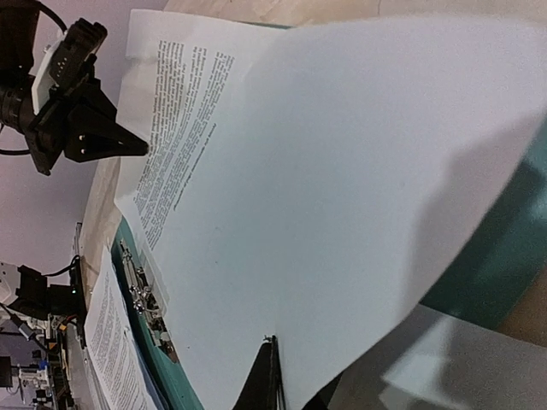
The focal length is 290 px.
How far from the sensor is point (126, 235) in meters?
0.28

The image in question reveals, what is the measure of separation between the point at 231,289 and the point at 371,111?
109mm

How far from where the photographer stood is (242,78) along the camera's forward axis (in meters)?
0.18

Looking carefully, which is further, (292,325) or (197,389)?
(197,389)

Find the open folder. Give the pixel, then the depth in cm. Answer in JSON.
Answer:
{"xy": [504, 248], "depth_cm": 6.8}

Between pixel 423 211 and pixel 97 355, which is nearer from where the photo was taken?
pixel 423 211

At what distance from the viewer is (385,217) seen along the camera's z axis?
0.10 meters

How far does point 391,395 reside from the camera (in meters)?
0.08

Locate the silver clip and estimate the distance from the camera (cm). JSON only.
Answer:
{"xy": [145, 299], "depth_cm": 21.5}

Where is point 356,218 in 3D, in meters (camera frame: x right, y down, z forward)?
(0.031, 0.005, 0.106)

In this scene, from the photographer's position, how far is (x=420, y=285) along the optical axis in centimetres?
8.4

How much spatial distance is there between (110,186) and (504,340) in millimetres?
464

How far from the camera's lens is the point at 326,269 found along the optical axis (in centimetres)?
11.0

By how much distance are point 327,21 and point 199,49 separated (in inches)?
4.24

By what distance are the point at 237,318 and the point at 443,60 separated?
149 mm

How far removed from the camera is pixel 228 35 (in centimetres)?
18.3

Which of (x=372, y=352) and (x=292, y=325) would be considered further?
(x=292, y=325)

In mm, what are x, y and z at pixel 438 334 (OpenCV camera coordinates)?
(52, 41, 76)

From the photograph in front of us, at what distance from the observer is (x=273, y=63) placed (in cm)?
15.8
